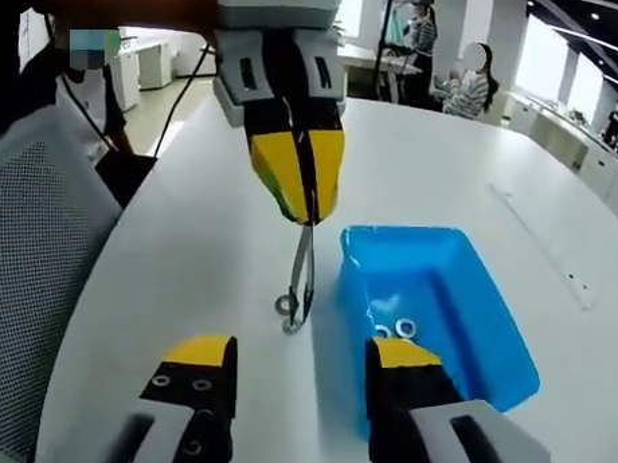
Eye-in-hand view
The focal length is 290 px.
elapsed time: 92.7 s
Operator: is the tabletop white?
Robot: yes, it's white
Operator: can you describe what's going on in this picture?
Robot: a gripper with yellow tips holds metal tweezers over small washers on a white table beside a blue bin, with people in the background.
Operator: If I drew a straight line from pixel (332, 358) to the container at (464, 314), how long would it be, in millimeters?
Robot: 124
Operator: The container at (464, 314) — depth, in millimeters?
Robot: 220
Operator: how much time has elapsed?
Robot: 92.7 seconds have elapsed.
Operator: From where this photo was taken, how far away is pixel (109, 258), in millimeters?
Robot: 233
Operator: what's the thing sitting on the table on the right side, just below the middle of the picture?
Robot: a blue plastic bin
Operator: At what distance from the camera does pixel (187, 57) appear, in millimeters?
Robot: 3480
